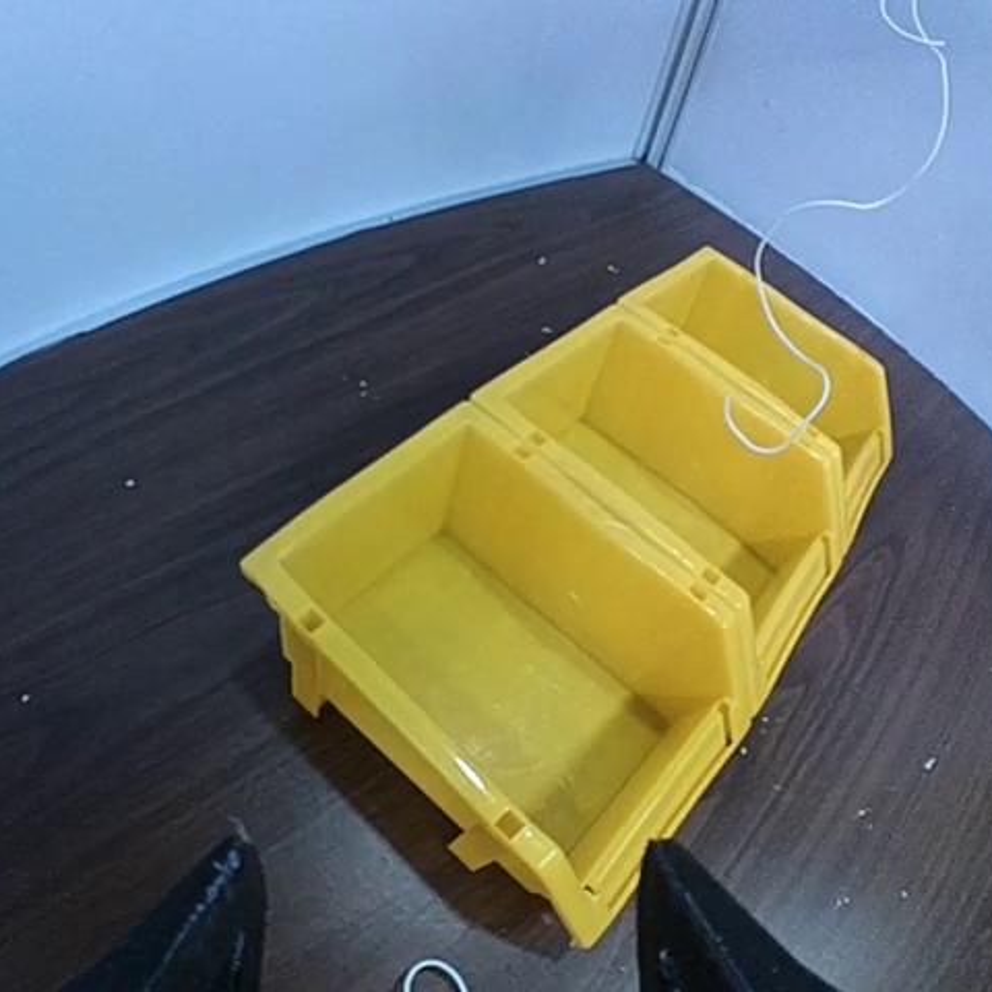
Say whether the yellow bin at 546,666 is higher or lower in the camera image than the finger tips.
higher
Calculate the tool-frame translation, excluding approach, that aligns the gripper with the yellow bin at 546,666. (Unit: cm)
4.3cm to the right, 10.0cm down
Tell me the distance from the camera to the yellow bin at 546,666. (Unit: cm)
30.5cm
